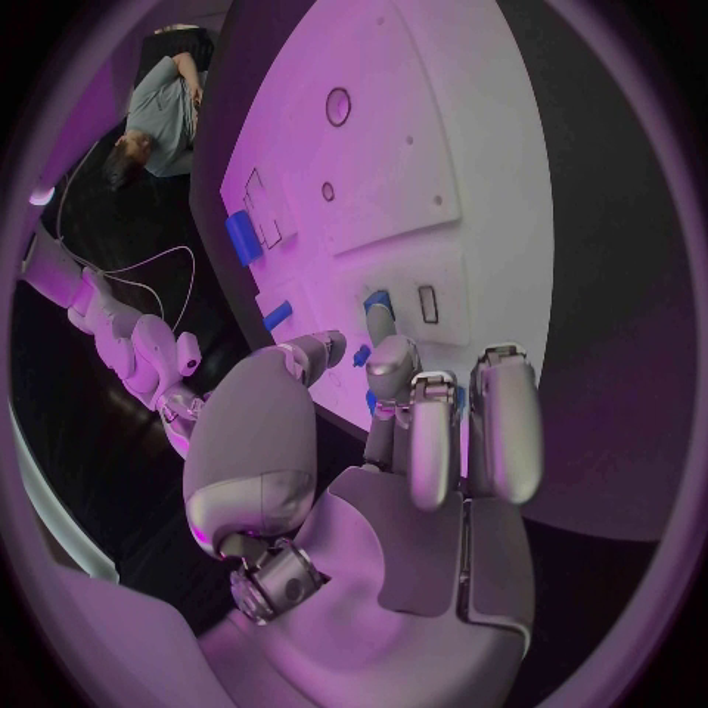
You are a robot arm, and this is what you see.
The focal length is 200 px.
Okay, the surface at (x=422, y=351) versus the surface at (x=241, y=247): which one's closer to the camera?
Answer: the surface at (x=422, y=351)
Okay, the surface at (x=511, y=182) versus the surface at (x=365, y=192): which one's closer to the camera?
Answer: the surface at (x=511, y=182)
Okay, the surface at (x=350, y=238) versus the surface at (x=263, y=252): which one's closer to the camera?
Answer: the surface at (x=350, y=238)
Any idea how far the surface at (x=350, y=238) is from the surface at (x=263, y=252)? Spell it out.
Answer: seventeen centimetres
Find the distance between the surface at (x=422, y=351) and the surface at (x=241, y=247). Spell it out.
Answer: twenty-four centimetres
